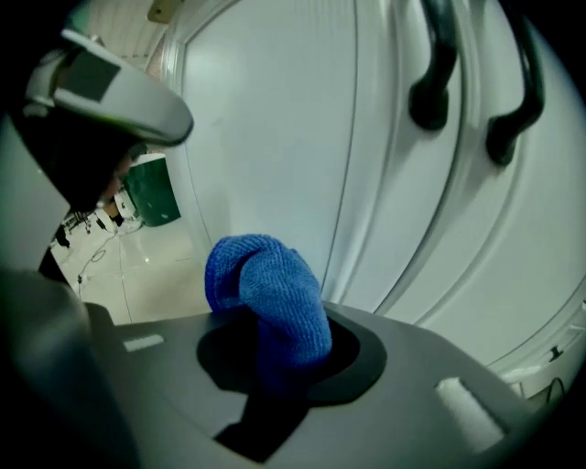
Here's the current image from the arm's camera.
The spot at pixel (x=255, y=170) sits 0.109 meters from the camera.
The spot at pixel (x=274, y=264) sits 0.074 meters from the camera.
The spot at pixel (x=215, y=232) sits 0.193 meters from the camera.
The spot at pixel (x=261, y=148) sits 0.095 meters from the camera.
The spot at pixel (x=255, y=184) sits 0.117 meters from the camera.
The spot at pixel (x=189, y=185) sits 0.165 meters from the camera.
